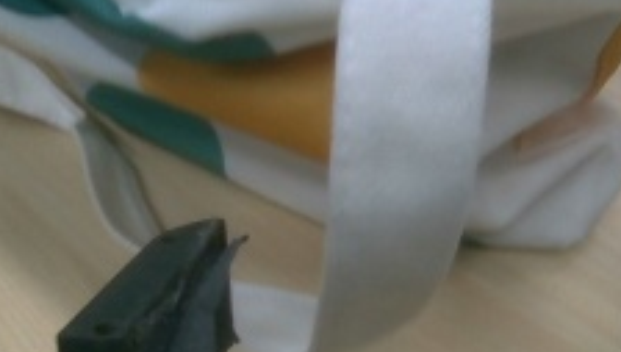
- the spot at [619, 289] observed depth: 19.8 cm.
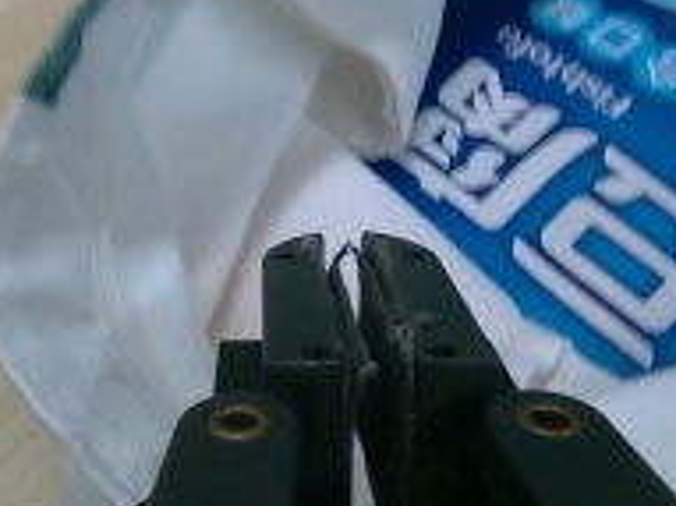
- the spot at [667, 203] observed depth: 17.6 cm.
